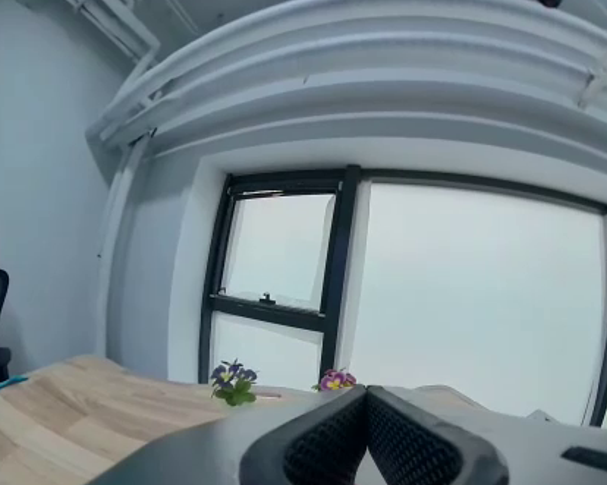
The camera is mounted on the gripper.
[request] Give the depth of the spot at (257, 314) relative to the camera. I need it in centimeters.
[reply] 135.6 centimeters
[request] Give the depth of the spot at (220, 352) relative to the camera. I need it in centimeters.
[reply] 146.2 centimeters
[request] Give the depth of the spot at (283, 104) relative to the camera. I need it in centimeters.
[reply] 122.8 centimeters
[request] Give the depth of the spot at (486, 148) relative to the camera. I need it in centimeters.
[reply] 74.5 centimeters
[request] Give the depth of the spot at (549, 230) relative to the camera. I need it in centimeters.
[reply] 76.1 centimeters
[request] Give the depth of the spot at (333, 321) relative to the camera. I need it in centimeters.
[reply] 108.5 centimeters
